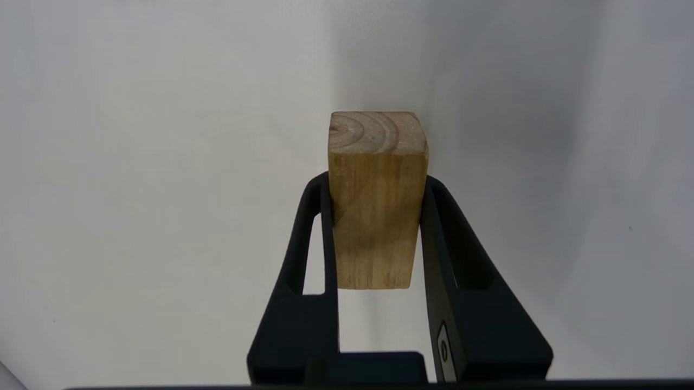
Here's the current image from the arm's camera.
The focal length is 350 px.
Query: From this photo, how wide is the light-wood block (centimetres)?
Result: 2.9 centimetres
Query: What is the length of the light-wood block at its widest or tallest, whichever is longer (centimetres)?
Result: 6.4 centimetres
